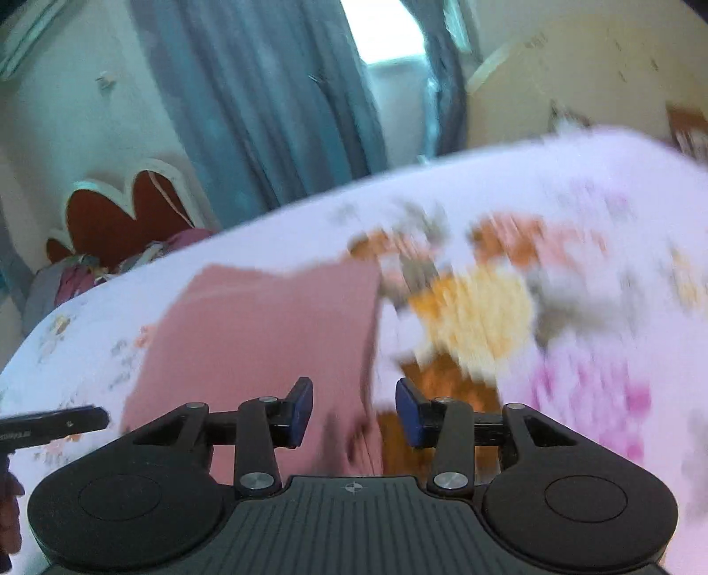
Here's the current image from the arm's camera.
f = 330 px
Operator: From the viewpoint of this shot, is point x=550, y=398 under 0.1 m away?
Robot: no
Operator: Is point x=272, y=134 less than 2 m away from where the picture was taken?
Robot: yes
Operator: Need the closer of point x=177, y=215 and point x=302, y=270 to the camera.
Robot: point x=302, y=270
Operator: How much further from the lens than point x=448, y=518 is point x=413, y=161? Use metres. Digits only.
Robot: 1.173
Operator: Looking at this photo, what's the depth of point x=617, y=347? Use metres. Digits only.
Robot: 0.194
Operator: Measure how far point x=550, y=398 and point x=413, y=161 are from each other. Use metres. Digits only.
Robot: 1.219
